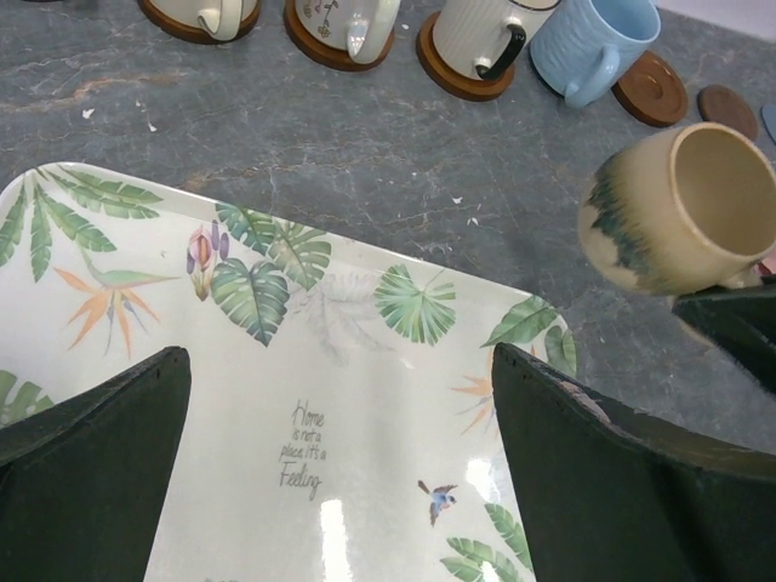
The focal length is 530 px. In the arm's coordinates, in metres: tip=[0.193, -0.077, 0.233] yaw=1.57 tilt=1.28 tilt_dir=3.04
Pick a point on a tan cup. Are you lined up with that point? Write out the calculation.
Tan cup: pixel (682, 206)
Going straight down, the gripper lands at: (244, 441)
Gap right in the image ≈ 0.207 m
Gap up in the image ≈ 0.108 m
Image right, in the arm's axes = (cos(yaw), sin(yaw)) = (cos(1.57), sin(1.57)) = (0.001, 1.000)
Image up, in the arm's axes = (-sin(yaw), cos(yaw)) = (-1.000, 0.001)
Move = gap right · image right + gap up · image up = 0.207 · (0.001, 1.000) + 0.108 · (-1.000, 0.001) = (-0.108, 0.207) m
New position = tip + move = (0.193, -0.077) + (-0.108, 0.207) = (0.085, 0.130) m
Distance to move = √((-0.108)² + 0.207²) = 0.233 m
Lined up (within 0.02 m)? 0.233 ≥ 0.02, so no
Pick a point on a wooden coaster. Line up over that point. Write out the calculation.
Wooden coaster: pixel (471, 90)
Going straight down, the gripper lands at: (244, 441)
Gap right in the image ≈ 0.202 m
Gap up in the image ≈ 0.340 m
Image right, in the arm's axes = (cos(yaw), sin(yaw)) = (cos(1.57), sin(1.57)) = (0.001, 1.000)
Image up, in the arm's axes = (-sin(yaw), cos(yaw)) = (-1.000, 0.001)
Move = gap right · image right + gap up · image up = 0.202 · (0.001, 1.000) + 0.340 · (-1.000, 0.001) = (-0.340, 0.202) m
New position = tip + move = (0.193, -0.077) + (-0.340, 0.202) = (-0.147, 0.125) m
Distance to move = √((-0.340)² + 0.202²) = 0.395 m
Already lined up (within 0.02 m)? 0.395 ≥ 0.02, so no
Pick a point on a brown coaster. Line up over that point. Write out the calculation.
Brown coaster: pixel (331, 57)
Going straight down, the gripper lands at: (244, 441)
Gap right in the image ≈ 0.058 m
Gap up in the image ≈ 0.341 m
Image right, in the arm's axes = (cos(yaw), sin(yaw)) = (cos(1.57), sin(1.57)) = (0.001, 1.000)
Image up, in the arm's axes = (-sin(yaw), cos(yaw)) = (-1.000, 0.001)
Move = gap right · image right + gap up · image up = 0.058 · (0.001, 1.000) + 0.341 · (-1.000, 0.001) = (-0.341, 0.058) m
New position = tip + move = (0.193, -0.077) + (-0.341, 0.058) = (-0.148, -0.019) m
Distance to move = √((-0.341)² + 0.058²) = 0.346 m
Already lined up (within 0.02 m)? 0.346 ≥ 0.02, so no
